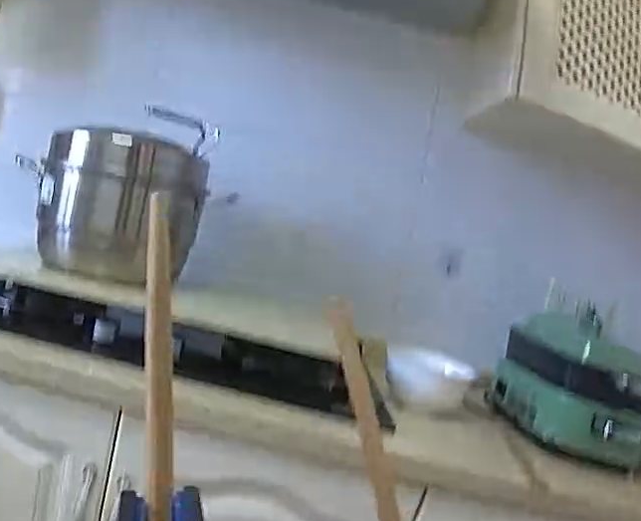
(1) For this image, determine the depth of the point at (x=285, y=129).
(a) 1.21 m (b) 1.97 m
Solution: a
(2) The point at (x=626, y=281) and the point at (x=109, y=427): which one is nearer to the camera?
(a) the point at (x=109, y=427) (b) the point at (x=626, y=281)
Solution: a
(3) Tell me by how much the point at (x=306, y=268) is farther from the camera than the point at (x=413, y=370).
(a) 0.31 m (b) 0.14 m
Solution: a
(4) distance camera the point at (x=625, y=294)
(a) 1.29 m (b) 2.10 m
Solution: a
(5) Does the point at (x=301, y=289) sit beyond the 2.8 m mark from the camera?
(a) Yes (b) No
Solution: b
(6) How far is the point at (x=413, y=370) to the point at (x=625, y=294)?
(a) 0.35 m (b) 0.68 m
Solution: b
